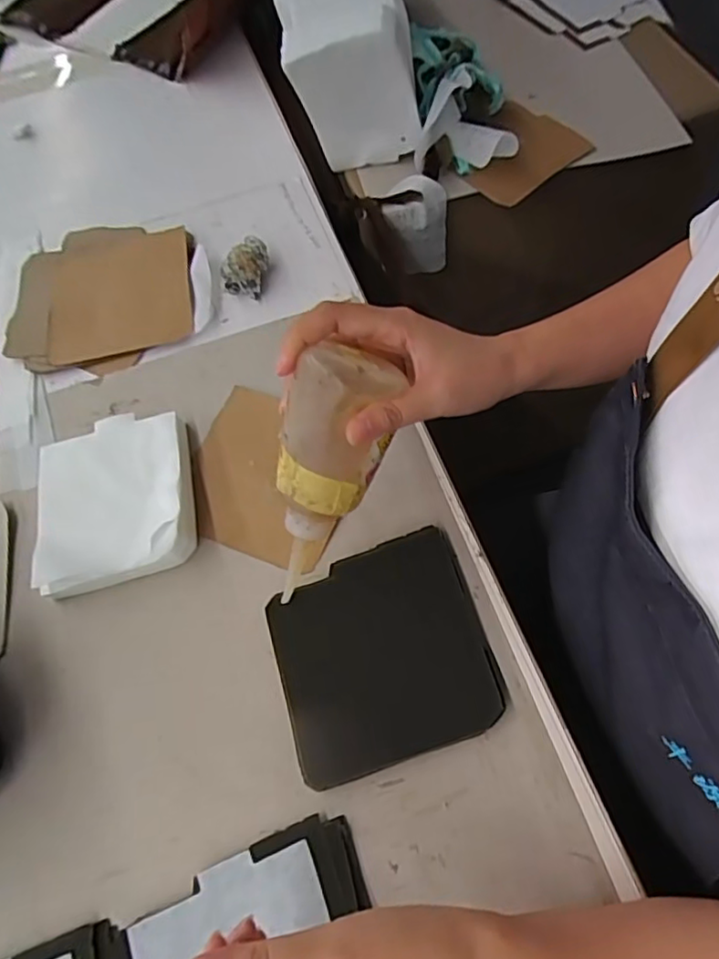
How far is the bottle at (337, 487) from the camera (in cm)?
35.3
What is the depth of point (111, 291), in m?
0.532
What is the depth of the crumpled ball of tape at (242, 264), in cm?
52.8
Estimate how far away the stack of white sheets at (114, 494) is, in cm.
43.9
